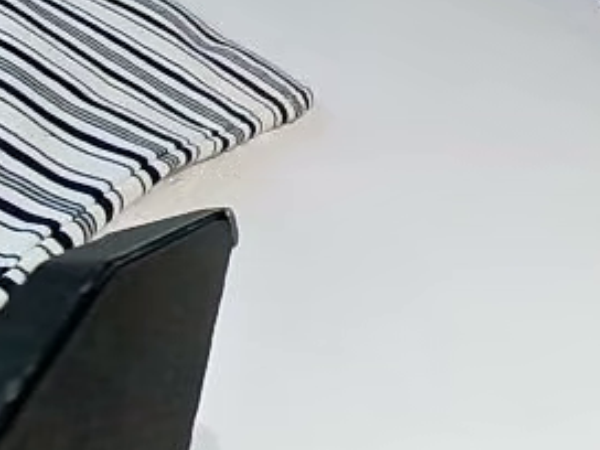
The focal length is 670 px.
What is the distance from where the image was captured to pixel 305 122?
11.37 inches

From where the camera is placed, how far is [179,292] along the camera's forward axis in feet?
0.301

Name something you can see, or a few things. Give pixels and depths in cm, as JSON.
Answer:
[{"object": "hem", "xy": [221, 89], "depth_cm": 27.5}]

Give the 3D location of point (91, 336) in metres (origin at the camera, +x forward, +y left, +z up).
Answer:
(0.072, 0.019, -0.011)

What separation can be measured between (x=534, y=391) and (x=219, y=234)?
164mm

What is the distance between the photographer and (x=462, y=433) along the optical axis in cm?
20.8

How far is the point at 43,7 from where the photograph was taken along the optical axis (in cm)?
27.7

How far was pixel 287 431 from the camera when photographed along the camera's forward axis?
19.5cm

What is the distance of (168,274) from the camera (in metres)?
0.088

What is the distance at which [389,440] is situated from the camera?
0.200 metres

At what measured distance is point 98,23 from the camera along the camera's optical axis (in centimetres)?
28.0

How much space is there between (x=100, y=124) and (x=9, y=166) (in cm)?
3.3

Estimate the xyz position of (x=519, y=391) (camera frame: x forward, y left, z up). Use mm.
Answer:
(224, -75, -58)

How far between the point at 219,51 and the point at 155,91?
0.042 metres
